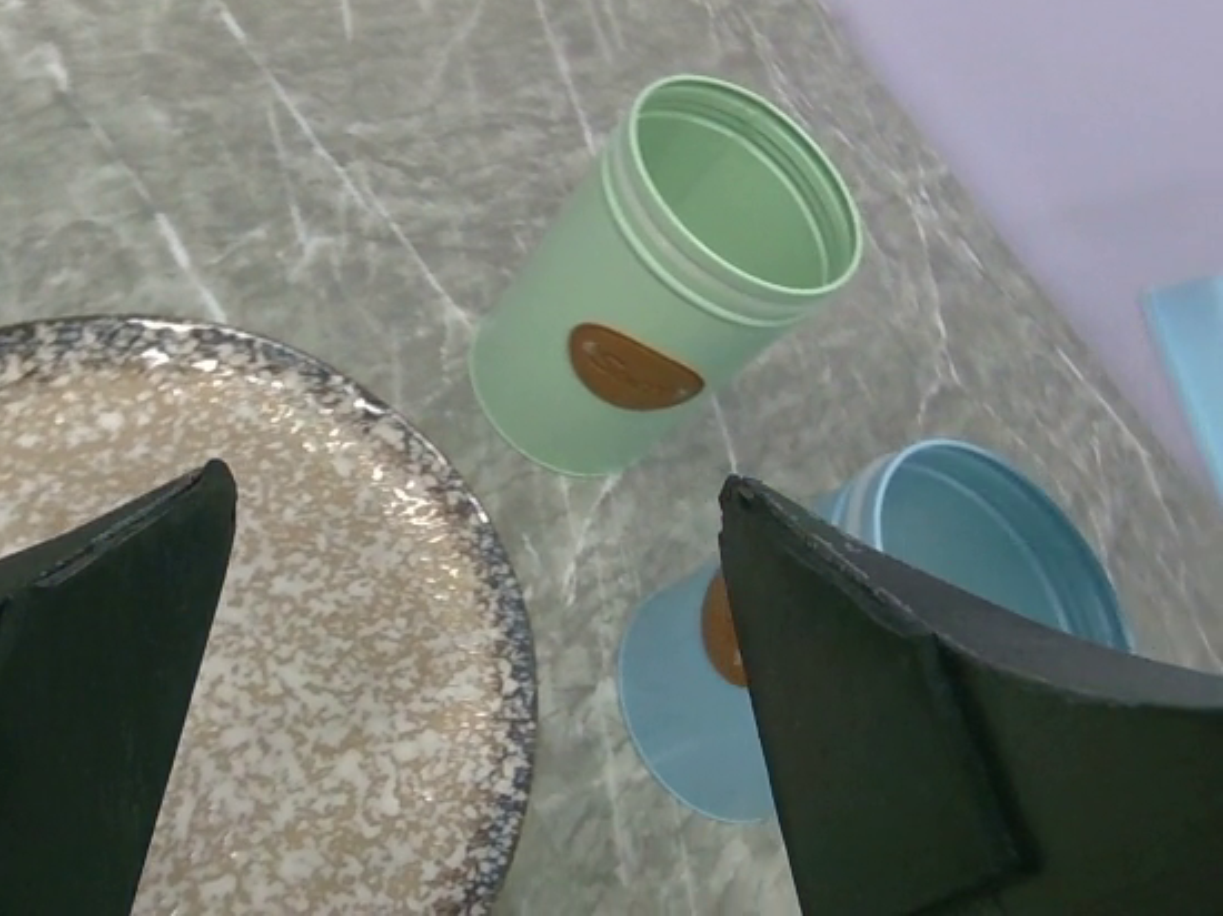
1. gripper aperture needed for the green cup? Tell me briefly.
I'd estimate 9.2 cm.
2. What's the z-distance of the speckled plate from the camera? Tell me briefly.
I'd say 30.4 cm.
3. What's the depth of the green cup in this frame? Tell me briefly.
38.2 cm.
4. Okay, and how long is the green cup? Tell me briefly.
Probably 18.3 cm.
